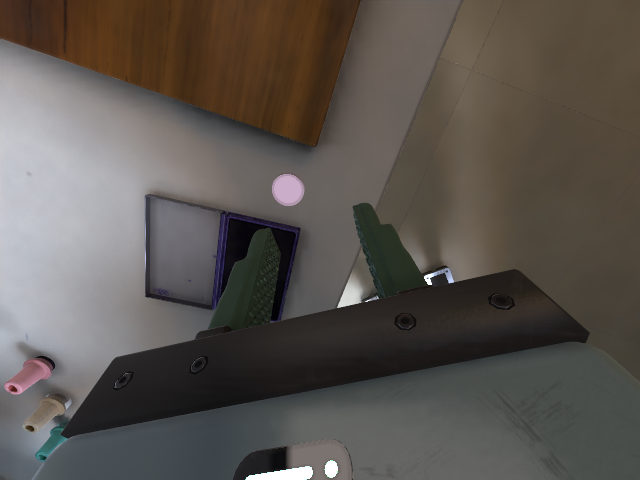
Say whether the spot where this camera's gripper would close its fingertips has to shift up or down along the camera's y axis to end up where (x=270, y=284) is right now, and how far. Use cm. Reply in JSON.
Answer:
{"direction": "down", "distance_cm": 2.7}

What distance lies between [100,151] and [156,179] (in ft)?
0.176

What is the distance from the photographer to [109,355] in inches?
12.73

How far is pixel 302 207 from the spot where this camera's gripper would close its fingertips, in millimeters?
106

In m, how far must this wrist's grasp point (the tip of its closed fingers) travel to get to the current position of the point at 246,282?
0.057

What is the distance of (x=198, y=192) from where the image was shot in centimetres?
25.1

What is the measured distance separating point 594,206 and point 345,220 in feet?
3.259

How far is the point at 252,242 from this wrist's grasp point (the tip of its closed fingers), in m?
0.037

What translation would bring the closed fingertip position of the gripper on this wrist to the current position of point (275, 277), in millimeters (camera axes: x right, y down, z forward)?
(-20, 25, -17)

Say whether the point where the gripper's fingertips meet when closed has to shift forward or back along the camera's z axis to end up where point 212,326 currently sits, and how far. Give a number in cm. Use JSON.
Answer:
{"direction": "back", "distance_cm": 6.1}

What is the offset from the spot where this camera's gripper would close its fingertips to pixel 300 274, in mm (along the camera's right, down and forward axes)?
(-18, 43, 127)

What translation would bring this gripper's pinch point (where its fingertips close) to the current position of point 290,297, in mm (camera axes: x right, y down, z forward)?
(-30, 71, 137)

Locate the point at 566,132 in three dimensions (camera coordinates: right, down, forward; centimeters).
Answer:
(70.0, -30.5, 72.7)

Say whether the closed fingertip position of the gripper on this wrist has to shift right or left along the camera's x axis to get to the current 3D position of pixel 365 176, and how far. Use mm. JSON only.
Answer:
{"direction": "right", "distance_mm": 46}

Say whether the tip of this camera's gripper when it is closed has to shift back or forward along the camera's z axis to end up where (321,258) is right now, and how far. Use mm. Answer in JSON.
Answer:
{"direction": "forward", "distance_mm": 120}

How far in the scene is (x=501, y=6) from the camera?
63.2cm

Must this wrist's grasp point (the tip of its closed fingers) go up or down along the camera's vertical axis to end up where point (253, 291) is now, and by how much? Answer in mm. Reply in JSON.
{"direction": "down", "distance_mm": 26}

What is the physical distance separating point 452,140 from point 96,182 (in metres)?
0.808

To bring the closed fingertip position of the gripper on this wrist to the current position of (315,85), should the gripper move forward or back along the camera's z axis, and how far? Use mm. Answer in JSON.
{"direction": "forward", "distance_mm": 48}

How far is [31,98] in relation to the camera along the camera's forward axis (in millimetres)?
224
